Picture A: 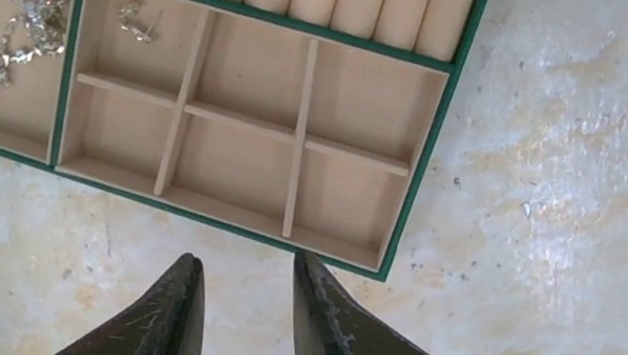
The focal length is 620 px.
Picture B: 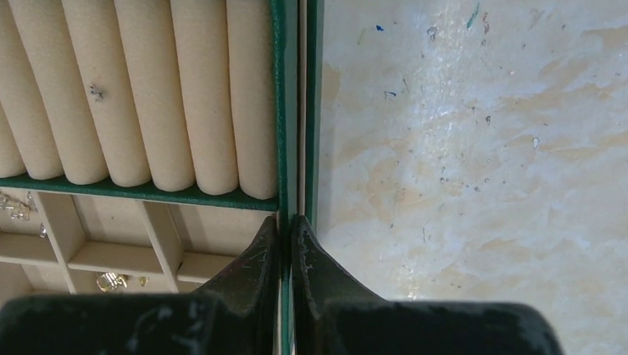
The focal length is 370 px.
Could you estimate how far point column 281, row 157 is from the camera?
about 4.6 inches
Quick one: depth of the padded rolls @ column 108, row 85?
about 4.4 inches
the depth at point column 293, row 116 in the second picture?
about 4.5 inches
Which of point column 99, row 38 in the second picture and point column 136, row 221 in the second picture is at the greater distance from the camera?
point column 136, row 221 in the second picture
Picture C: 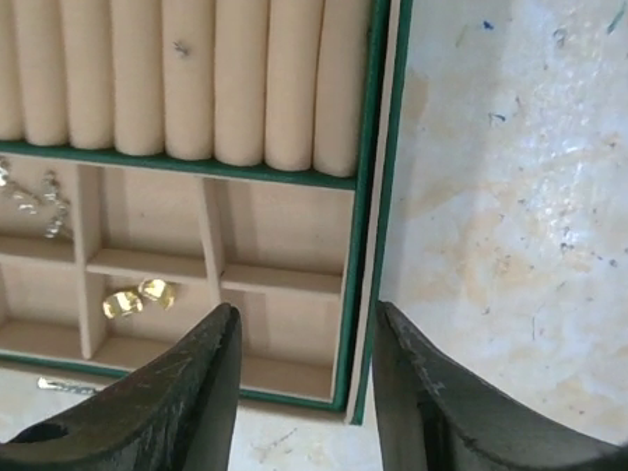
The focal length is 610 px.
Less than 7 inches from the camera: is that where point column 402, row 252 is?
no
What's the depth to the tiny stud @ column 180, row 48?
about 7.2 inches
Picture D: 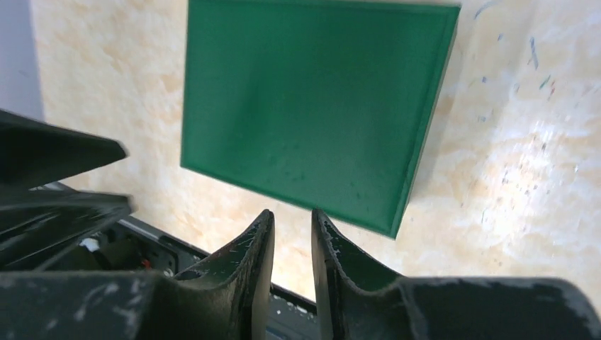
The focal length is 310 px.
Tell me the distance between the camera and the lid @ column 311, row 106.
about 9.8 inches
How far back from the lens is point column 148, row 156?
about 18.8 inches
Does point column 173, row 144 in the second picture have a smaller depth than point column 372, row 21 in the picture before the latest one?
yes
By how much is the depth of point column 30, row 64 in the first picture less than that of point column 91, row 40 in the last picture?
8.2 inches
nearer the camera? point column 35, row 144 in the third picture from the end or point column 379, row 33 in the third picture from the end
point column 35, row 144 in the third picture from the end
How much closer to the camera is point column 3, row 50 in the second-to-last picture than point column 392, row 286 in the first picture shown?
3.3 inches
